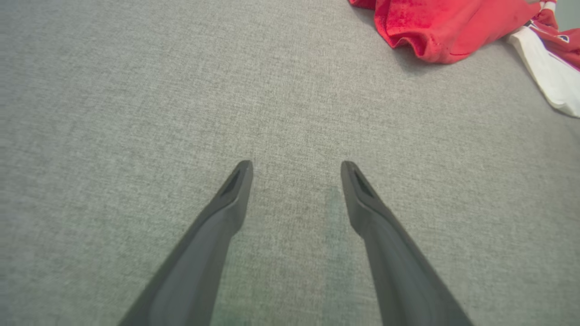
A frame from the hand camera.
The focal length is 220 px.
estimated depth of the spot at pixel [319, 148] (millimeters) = 125
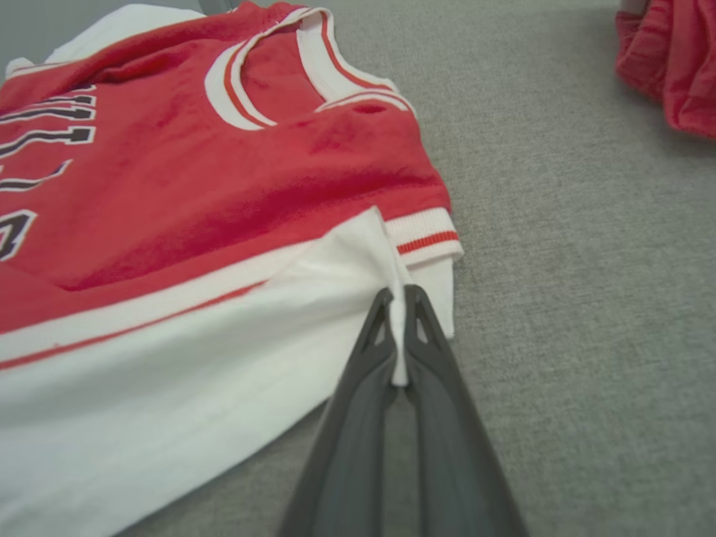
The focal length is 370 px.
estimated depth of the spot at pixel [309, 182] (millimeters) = 120
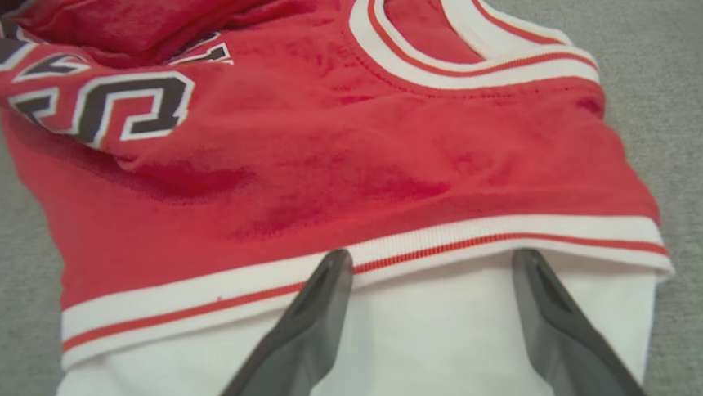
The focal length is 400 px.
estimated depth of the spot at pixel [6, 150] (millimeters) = 218
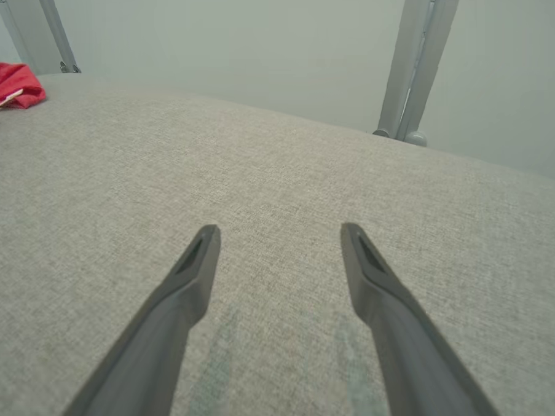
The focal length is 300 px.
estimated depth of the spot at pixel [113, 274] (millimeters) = 148
